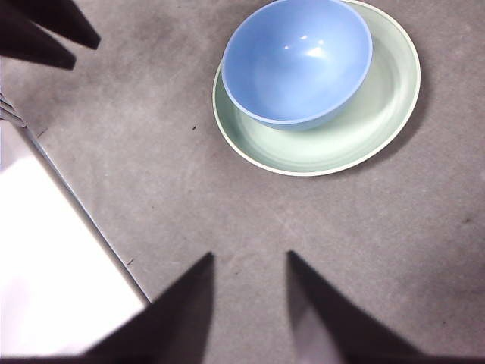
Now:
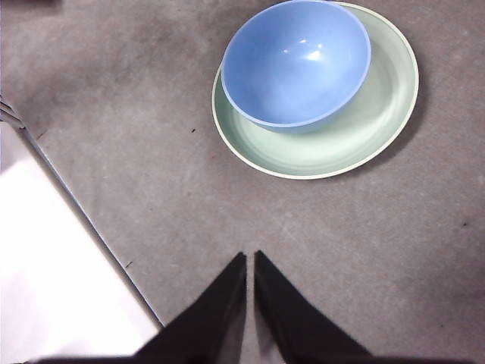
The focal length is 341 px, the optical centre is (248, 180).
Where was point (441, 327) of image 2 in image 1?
[443, 324]
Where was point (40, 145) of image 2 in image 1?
[41, 144]
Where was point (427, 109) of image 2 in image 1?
[429, 105]
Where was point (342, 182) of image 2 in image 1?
[343, 179]
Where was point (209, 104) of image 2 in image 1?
[210, 101]
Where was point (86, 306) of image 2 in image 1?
[88, 304]
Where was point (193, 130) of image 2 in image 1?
[194, 128]
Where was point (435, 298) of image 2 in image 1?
[437, 294]
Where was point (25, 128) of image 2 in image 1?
[26, 127]
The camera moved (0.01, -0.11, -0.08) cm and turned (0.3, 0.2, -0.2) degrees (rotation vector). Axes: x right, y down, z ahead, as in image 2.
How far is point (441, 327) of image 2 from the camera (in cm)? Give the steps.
Same point in image 1: (443, 324)
Lens distortion: small
Corrected for the turn = (443, 324) rotated by (-0.3, -0.2, 0.2) degrees = (441, 326)
Parallax in y = 326 - 327 = -1 px, too small to triangulate
Estimated depth ≈ 26.9 cm
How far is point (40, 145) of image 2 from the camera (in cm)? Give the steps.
Same point in image 1: (41, 144)
Lens distortion: small
Corrected for the turn = (41, 144) rotated by (-0.3, -0.2, 0.2) degrees = (40, 145)
Parallax in x = 40 - 40 = 0 px, too small to triangulate
Estimated depth ≈ 44.1 cm
